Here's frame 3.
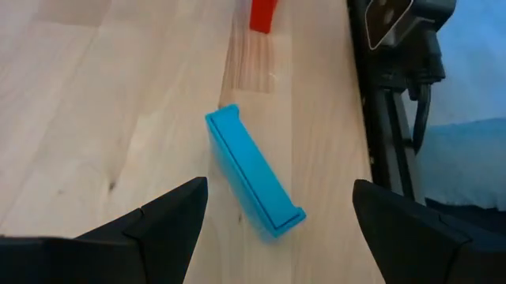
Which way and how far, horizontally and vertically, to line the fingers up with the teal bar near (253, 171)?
left 1.1 centimetres and up 0.8 centimetres
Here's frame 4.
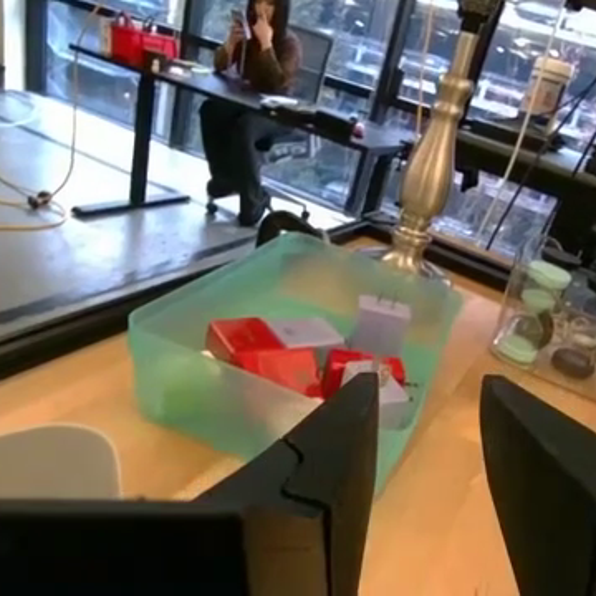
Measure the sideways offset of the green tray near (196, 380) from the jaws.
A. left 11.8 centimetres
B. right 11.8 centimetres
A
